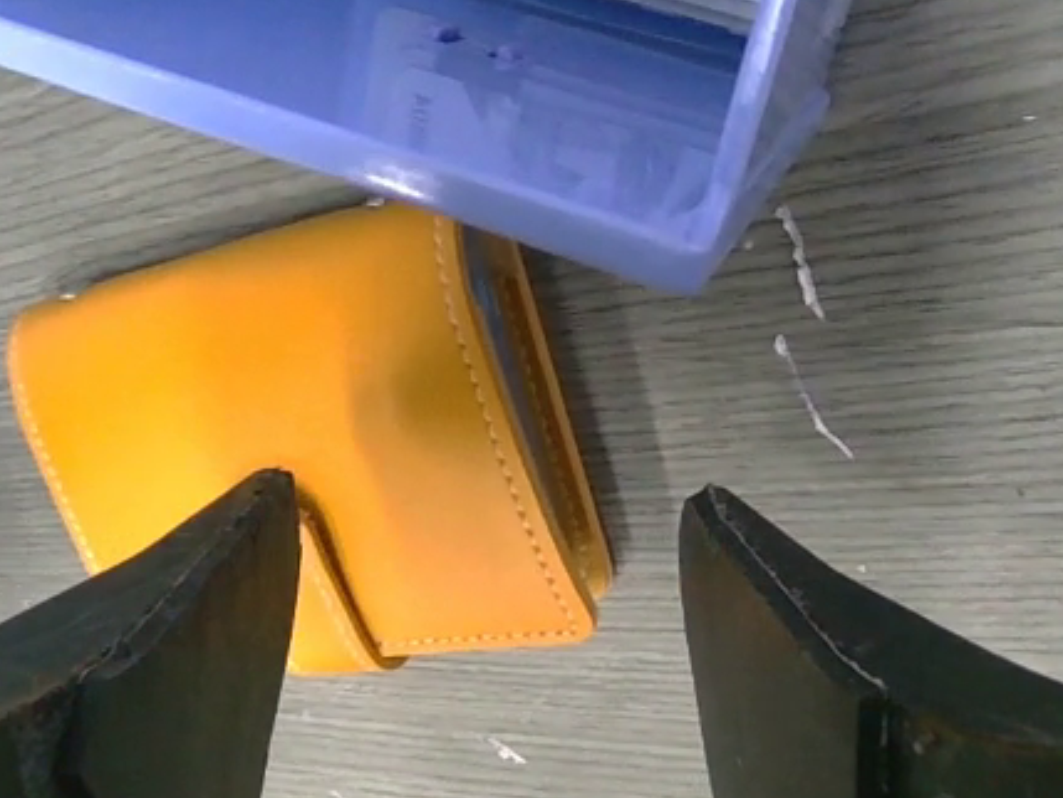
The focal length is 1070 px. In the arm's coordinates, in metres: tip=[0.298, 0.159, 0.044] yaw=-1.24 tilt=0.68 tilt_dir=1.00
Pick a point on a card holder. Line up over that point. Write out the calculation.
Card holder: at (323, 350)
Spot straight below the gripper: (523, 466)
Offset right in the picture ≈ -0.032 m
Offset up in the picture ≈ 0.013 m
Picture right, in the arm's axes = (cos(yaw), sin(yaw)) = (cos(-1.24), sin(-1.24)) = (0.325, -0.946)
Picture up, in the arm's axes = (-sin(yaw), cos(yaw)) = (0.946, 0.325)
Move = offset right · picture right + offset up · picture up = -0.032 · (0.325, -0.946) + 0.013 · (0.946, 0.325) = (0.002, 0.034) m
Target = tip + move = (0.298, 0.159) + (0.002, 0.034) = (0.300, 0.193) m
Length of the move = √(0.002² + 0.034²) = 0.034 m
Lined up to begin with (within 0.02 m)? 0.034 ≥ 0.02, so no
